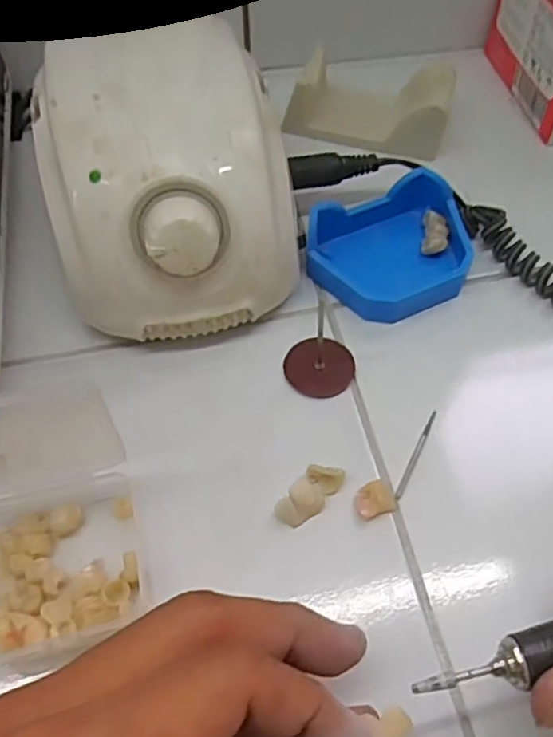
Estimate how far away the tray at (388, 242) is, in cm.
30.6
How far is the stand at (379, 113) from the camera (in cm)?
36.2
